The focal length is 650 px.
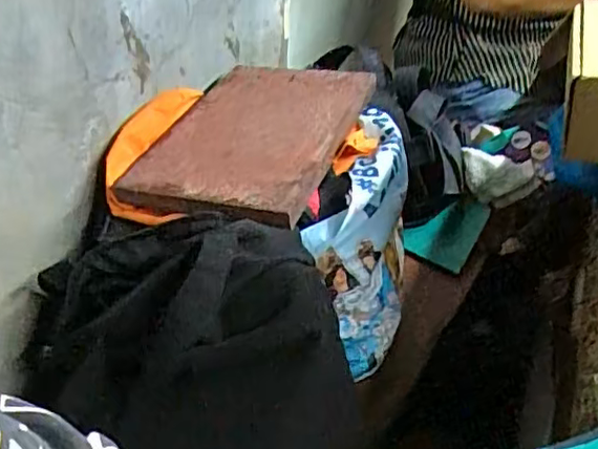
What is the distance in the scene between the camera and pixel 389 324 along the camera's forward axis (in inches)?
25.88

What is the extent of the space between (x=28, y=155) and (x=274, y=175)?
218mm

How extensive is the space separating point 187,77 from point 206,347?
433mm

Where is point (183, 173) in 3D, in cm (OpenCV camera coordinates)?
(-11.0, -4.8, 61.6)

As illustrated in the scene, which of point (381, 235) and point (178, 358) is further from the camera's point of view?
point (381, 235)

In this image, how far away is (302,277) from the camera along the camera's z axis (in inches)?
20.21

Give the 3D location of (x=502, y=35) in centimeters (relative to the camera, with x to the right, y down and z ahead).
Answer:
(33.2, -30.9, 105.7)

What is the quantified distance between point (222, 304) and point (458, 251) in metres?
0.424

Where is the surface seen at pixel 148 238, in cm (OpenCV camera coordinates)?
(-13.0, 1.2, 56.3)

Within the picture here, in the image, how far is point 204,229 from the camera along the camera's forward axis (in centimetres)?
54.7

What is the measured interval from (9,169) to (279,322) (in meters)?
0.272

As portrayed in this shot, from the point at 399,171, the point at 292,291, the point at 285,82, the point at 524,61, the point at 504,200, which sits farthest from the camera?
the point at 524,61

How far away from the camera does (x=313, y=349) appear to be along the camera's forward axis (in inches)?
19.87

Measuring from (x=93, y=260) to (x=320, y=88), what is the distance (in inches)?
12.69

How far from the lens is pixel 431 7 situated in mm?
1094

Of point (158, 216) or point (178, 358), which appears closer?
point (178, 358)

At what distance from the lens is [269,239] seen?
1.755 feet

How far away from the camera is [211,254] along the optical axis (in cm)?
51.0

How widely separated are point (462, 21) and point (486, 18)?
1.70 inches

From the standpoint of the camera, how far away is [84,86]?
623 millimetres

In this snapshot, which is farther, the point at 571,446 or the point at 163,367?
the point at 163,367

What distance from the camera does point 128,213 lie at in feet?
2.045

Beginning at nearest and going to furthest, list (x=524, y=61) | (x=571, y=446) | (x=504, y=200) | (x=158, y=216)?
1. (x=571, y=446)
2. (x=158, y=216)
3. (x=504, y=200)
4. (x=524, y=61)
